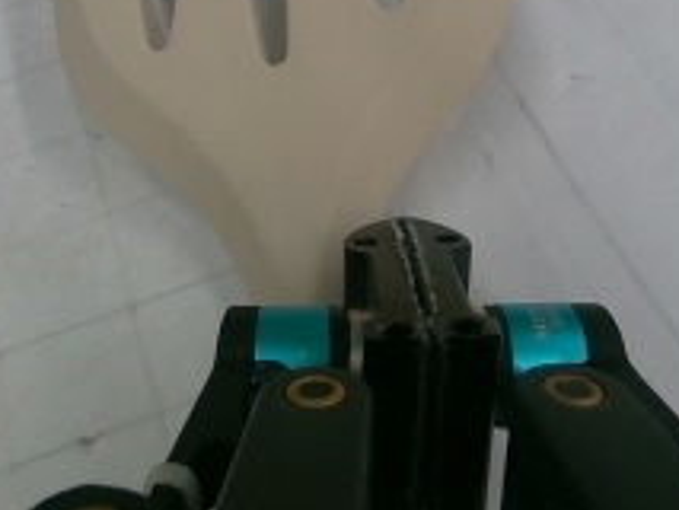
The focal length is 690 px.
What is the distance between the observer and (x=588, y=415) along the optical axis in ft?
0.217

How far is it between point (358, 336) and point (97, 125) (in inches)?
2.94

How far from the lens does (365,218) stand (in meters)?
0.100

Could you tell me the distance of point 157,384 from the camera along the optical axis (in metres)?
0.107

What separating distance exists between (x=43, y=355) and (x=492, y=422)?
0.073m

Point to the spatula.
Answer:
(282, 81)

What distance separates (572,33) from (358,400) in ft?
0.308

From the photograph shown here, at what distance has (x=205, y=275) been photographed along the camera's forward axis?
0.114 metres

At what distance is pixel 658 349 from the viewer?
0.106 m

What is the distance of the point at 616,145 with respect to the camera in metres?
0.120

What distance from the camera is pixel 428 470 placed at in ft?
0.260

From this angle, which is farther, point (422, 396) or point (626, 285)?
point (626, 285)

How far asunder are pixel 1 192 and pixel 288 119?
6.3cm

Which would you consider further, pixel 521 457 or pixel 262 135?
pixel 262 135

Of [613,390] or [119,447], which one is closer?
[613,390]

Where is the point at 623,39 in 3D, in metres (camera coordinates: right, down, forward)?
(0.053, -0.040, 0.130)

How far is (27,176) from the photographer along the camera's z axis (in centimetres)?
12.6

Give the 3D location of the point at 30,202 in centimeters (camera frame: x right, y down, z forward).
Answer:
(-5.6, -0.9, 12.3)
